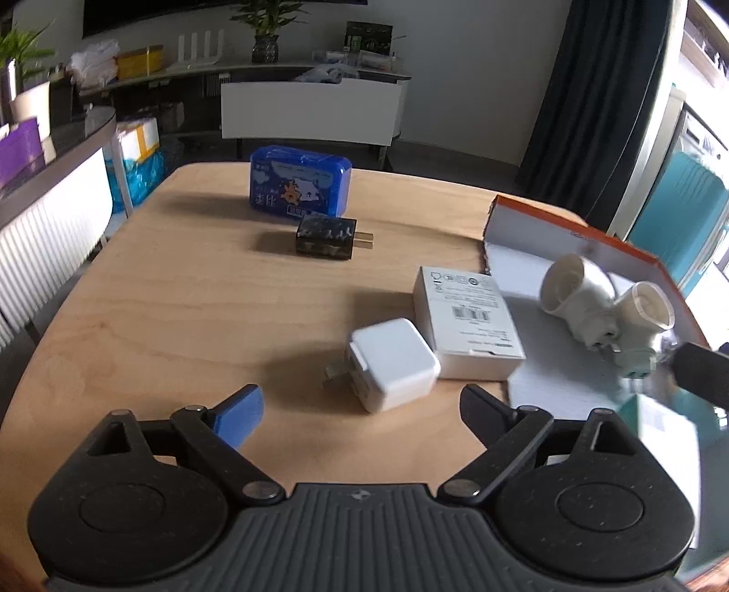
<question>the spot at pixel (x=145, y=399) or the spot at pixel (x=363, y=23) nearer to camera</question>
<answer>spot at pixel (x=145, y=399)</answer>
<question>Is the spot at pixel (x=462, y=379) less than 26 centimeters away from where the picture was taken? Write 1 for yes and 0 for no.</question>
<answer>1</answer>
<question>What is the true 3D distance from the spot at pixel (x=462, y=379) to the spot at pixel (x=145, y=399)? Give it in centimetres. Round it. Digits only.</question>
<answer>19</answer>
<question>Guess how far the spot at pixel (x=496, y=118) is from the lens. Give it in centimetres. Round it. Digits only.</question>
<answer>136</answer>
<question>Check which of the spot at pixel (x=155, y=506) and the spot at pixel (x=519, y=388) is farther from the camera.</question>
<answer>spot at pixel (x=519, y=388)</answer>
